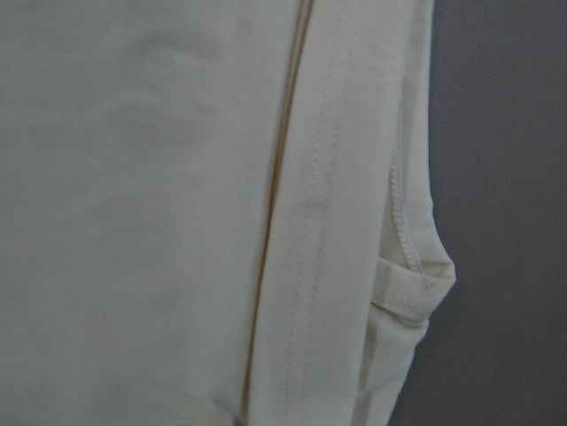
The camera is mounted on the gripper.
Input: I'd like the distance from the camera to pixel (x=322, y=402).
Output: about 15.6 centimetres
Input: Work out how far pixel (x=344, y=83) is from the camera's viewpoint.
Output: about 15.4 centimetres
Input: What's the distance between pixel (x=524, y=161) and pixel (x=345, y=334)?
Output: about 10.6 centimetres
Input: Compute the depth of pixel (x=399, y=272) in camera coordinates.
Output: about 16.1 centimetres
